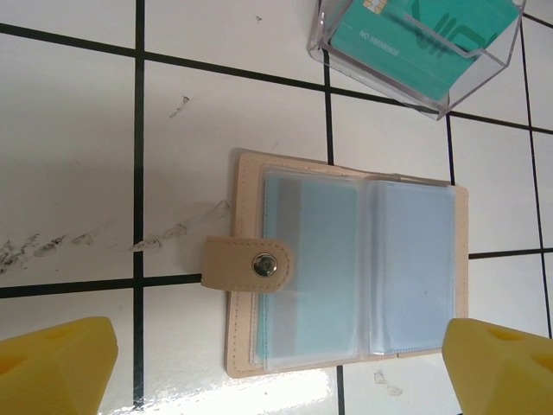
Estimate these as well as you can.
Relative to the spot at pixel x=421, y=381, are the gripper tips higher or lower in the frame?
The gripper tips are higher in the frame.

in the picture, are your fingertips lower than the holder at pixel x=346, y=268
Yes.

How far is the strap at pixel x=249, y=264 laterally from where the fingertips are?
The TCP must translate sideways to align with the strap at pixel x=249, y=264, by 1.2 cm left.

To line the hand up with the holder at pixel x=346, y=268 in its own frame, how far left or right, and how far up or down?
The alignment correction needed for the holder at pixel x=346, y=268 in the gripper's frame is 3.5 cm right and 3.4 cm down.

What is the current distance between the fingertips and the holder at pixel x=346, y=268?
The gap from the gripper tips to the holder at pixel x=346, y=268 is around 9.2 cm.

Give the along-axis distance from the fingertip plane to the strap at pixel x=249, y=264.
The axial distance from the jaws to the strap at pixel x=249, y=264 is 4.4 cm.

